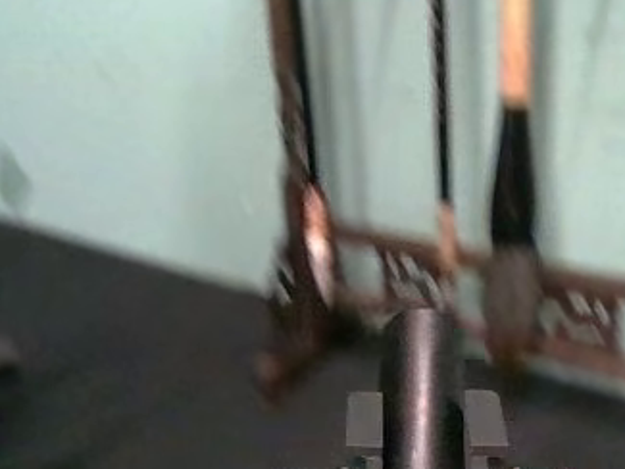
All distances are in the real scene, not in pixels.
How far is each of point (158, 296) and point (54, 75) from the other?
0.23m

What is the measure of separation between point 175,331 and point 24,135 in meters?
0.30

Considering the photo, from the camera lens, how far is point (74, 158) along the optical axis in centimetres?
71.1

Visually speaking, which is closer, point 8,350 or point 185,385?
point 8,350

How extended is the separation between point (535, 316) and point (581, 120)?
0.11 meters

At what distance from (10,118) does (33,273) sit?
16.8cm

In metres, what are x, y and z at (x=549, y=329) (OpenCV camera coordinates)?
(0.126, 0.050, 0.395)

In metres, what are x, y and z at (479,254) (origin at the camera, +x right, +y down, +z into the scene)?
(0.089, 0.010, 0.396)

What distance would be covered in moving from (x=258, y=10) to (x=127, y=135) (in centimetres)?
19.3

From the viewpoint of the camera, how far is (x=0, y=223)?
0.81 metres

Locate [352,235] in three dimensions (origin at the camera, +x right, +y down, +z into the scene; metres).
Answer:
(0.025, 0.000, 0.450)

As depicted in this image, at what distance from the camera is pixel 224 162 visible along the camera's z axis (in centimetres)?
58.9

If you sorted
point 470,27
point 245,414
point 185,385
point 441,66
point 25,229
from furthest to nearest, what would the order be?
point 25,229, point 185,385, point 245,414, point 470,27, point 441,66

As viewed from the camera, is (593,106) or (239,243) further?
(239,243)

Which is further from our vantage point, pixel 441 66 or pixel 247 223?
pixel 247 223

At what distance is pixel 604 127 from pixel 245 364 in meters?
0.28

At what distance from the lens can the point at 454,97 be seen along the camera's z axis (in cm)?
43.8

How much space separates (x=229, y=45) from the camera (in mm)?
540

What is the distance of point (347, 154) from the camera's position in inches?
19.92

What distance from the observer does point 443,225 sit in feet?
1.28

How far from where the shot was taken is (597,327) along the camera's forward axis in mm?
377

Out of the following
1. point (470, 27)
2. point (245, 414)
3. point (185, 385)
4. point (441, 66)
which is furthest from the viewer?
point (185, 385)

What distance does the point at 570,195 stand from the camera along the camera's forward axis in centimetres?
41.3
